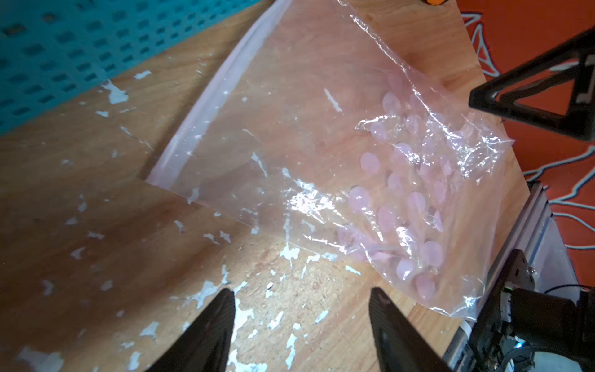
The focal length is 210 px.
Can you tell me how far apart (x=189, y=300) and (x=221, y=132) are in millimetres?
111

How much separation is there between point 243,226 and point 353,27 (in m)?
0.242

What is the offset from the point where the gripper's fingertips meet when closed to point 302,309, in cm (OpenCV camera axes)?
(0.1, 4.8, 7.3)

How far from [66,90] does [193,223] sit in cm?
9.4

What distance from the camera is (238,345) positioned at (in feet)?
0.473

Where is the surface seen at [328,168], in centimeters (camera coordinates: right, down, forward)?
(2.6, -1.1, 19.9)

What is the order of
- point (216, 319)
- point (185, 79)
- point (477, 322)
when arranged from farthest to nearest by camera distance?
point (477, 322)
point (185, 79)
point (216, 319)

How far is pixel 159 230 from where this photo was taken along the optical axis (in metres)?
0.133

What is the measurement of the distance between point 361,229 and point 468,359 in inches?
8.96

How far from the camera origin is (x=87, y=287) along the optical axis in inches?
4.52

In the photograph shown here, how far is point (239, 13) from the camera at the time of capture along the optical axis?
0.179m

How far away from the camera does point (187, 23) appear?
134mm

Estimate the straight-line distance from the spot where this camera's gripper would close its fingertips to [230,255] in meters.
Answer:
0.075

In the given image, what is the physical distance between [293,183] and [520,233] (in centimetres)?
45.1

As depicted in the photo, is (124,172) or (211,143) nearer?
(124,172)

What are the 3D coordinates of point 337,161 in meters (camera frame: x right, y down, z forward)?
(0.036, -0.017, 0.205)

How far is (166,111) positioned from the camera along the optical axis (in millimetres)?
144

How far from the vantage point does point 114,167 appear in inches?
5.02

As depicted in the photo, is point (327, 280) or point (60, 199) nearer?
point (60, 199)

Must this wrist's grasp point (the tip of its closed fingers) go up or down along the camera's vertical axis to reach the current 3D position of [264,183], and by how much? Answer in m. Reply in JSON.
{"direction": "up", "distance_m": 0.048}

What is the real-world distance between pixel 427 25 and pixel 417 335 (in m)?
0.404

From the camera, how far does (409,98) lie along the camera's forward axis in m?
0.272

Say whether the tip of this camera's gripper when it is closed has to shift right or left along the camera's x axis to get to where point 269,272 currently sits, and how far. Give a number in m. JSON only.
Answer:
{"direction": "left", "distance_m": 0.025}

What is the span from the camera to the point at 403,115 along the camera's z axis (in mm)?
262

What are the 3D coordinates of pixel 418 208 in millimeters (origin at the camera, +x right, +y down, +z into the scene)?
(141, 32, 250)

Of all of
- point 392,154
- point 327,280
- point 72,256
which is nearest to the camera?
point 72,256

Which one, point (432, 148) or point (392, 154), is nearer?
point (392, 154)
